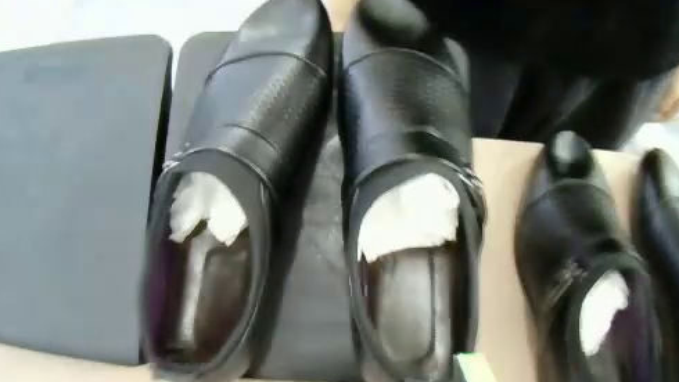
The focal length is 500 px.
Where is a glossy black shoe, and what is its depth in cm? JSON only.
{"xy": [259, 111], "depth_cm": 27.3}
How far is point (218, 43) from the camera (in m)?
0.345
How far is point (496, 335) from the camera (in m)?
0.384
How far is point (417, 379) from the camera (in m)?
0.237
